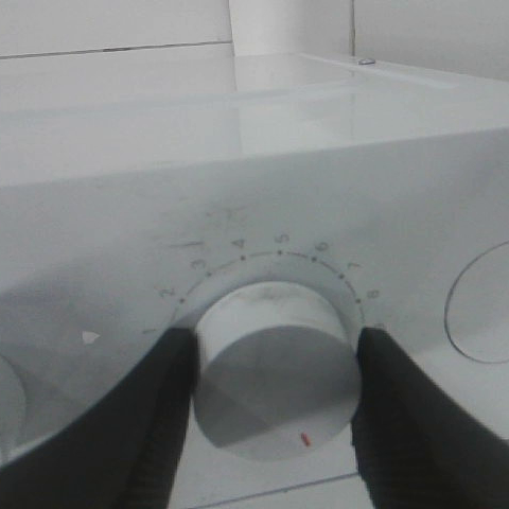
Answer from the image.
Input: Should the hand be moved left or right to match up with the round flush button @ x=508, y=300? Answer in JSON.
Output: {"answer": "right"}
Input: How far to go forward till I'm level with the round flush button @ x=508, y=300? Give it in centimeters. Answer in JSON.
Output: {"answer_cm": 1.3}
